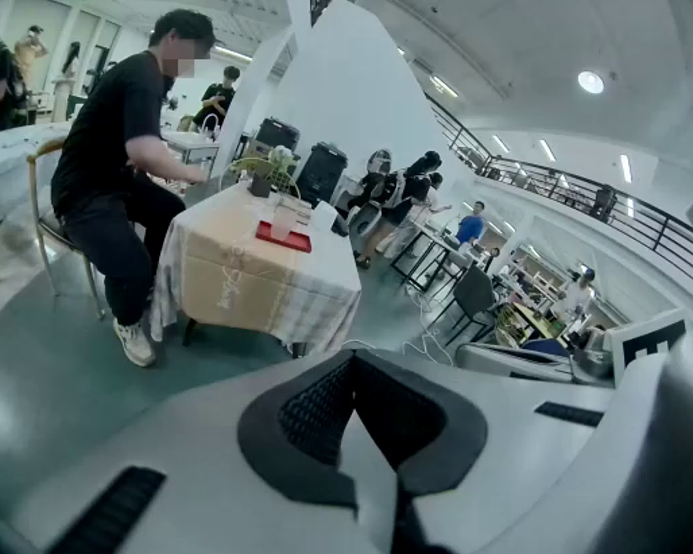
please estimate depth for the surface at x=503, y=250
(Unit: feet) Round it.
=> 13 ft
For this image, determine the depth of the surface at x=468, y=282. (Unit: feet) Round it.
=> 6 ft
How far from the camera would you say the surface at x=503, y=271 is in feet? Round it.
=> 13 ft
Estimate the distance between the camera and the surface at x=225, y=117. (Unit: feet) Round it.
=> 6 ft
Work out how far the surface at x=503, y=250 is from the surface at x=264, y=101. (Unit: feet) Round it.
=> 19 ft
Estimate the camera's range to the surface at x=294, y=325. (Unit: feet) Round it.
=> 2 ft
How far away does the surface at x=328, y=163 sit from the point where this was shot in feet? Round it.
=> 9 ft
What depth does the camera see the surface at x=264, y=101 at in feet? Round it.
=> 8 ft
